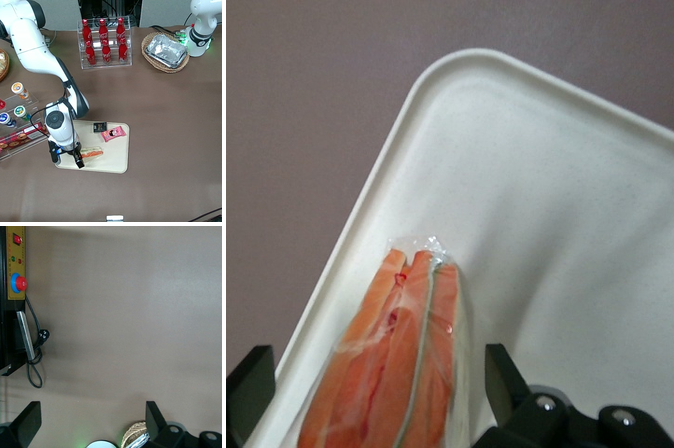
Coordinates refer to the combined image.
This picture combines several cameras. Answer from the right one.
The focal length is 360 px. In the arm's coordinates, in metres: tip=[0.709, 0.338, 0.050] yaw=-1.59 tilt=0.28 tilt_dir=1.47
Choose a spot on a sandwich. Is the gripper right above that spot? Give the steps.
Sandwich: at (401, 355)
Where the gripper would land: (382, 347)
Offset right in the picture ≈ 0.014 m
Offset up in the picture ≈ 0.006 m (measured parallel to the ground, though from here the point appears below the landing spot)
Picture right, in the arm's axes = (cos(yaw), sin(yaw)) = (cos(-1.59), sin(-1.59)) = (-0.019, -1.000)
Picture up, in the arm's axes = (-sin(yaw), cos(yaw)) = (1.000, -0.019)
Move = offset right · picture right + offset up · picture up = 0.014 · (-0.019, -1.000) + 0.006 · (1.000, -0.019) = (0.006, -0.014) m
Goal = tip + move = (0.709, 0.338) + (0.006, -0.014) = (0.715, 0.324) m
Distance to move = √(0.006² + (-0.014)²) = 0.015 m
Lined up (within 0.02 m)? 0.015 < 0.02, so yes
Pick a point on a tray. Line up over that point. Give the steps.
Tray: at (551, 186)
Where the gripper would land: (382, 347)
Offset right in the picture ≈ 0.071 m
Offset up in the picture ≈ 0.067 m
Picture right, in the arm's axes = (cos(yaw), sin(yaw)) = (cos(-1.59), sin(-1.59)) = (-0.019, -1.000)
Picture up, in the arm's axes = (-sin(yaw), cos(yaw)) = (1.000, -0.019)
Move = offset right · picture right + offset up · picture up = 0.071 · (-0.019, -1.000) + 0.067 · (1.000, -0.019) = (0.066, -0.072) m
Goal = tip + move = (0.709, 0.338) + (0.066, -0.072) = (0.775, 0.266) m
Distance to move = √(0.066² + (-0.072)²) = 0.098 m
Lined up before moving (within 0.02 m)? 0.098 ≥ 0.02, so no
